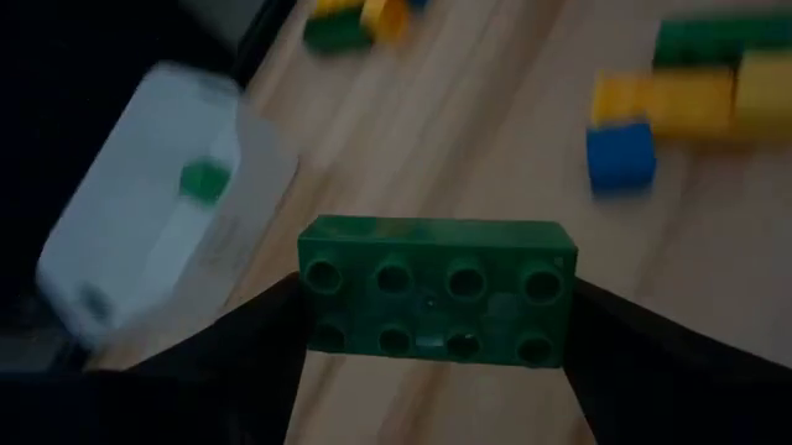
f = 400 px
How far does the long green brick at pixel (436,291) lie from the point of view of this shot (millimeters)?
Somewhere near 86 millimeters.
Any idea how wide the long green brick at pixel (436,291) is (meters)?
Maybe 0.033 meters.
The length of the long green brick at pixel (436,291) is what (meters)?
Somewhere around 0.057 meters.
